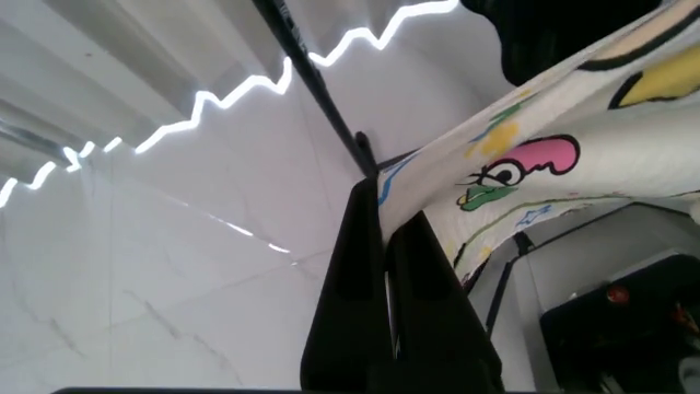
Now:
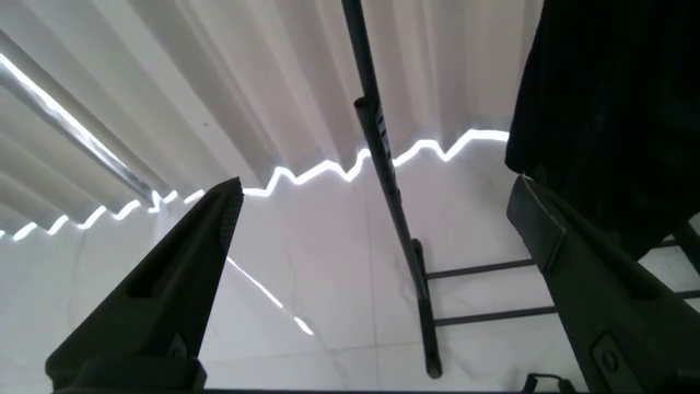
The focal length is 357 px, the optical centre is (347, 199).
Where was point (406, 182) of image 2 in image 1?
[341, 80]
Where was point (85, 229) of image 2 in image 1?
[1, 208]
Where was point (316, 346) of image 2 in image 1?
[284, 260]
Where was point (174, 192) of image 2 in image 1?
[89, 142]
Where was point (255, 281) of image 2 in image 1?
[206, 217]
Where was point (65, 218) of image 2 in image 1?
out of view
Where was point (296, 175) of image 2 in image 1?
[221, 98]
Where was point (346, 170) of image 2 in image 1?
[275, 81]
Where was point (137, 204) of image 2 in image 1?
[52, 166]
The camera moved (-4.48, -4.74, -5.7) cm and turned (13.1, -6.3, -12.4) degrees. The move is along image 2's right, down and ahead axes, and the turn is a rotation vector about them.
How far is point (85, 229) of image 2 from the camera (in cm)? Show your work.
Same point in image 1: (1, 208)
Lens distortion: small
Without the rotation = (1, 208) rotated by (-13.1, 6.3, 12.4) degrees = (65, 221)
Disparity in x = 65 - 85 = -20 px
Pixels from centre = 65 - 347 = -282 px
Depth = (focal length · move right - pixels from centre · move ahead) / disparity = (357 · (-4.48) - (-282) · (-5.7)) / (-20) = (-1599.36 - 1607.4) / (-20) = -3206.76 / (-20) = 160.3 cm
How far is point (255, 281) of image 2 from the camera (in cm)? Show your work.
Same point in image 1: (206, 217)
Lens distortion: small
Without the rotation = (206, 217) rotated by (-13.1, 6.3, 12.4) degrees = (237, 272)
Disparity in x = 237 - 255 = -18 px
Pixels from centre = 237 - 347 = -110 px
Depth = (focal length · move right - pixels from centre · move ahead) / disparity = (357 · (-4.48) - (-110) · (-5.7)) / (-18) = (-1599.36 - 627) / (-18) = -2226.36 / (-18) = 123.7 cm
